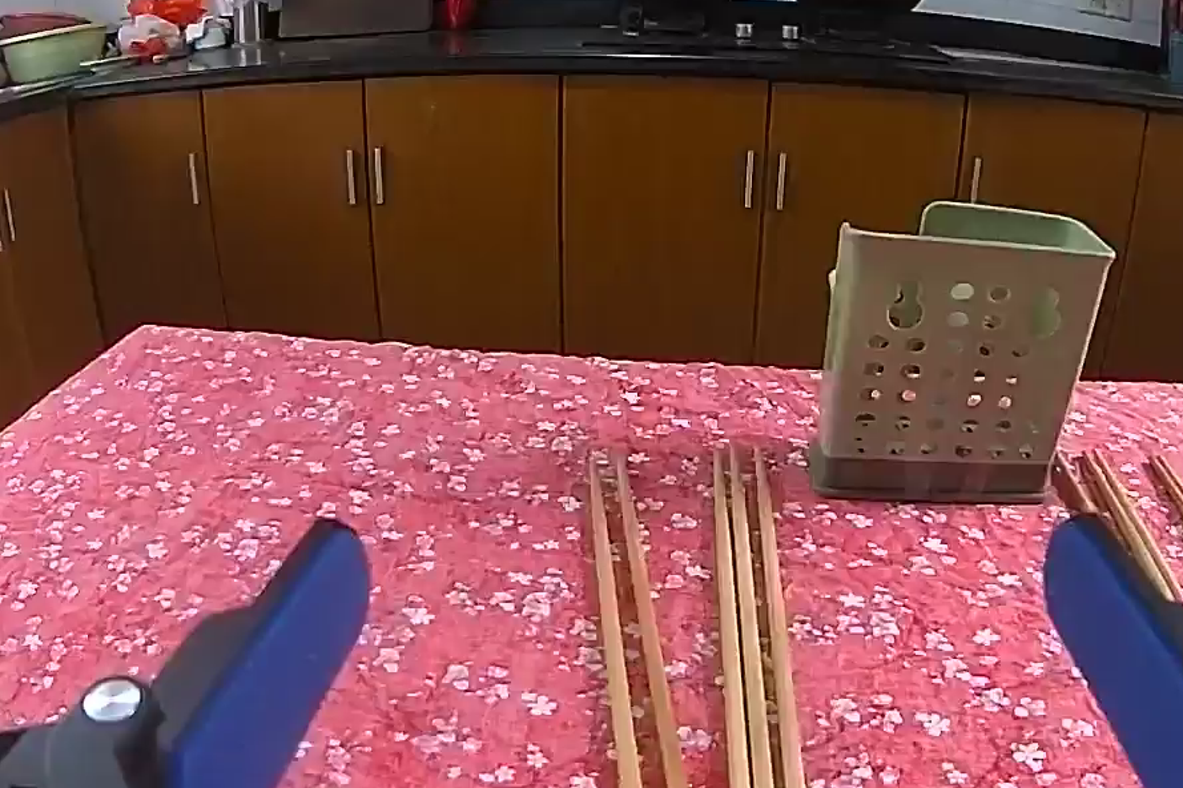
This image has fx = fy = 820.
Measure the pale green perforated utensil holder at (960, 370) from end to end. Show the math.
True size ≈ 15.4 cm
Opposite edges: (944, 502), (979, 204)
Apparent size = √((979 − 944)² + (502 − 204)²) = 300 px
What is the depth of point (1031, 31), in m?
1.925
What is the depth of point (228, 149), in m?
1.401
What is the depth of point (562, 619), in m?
0.310
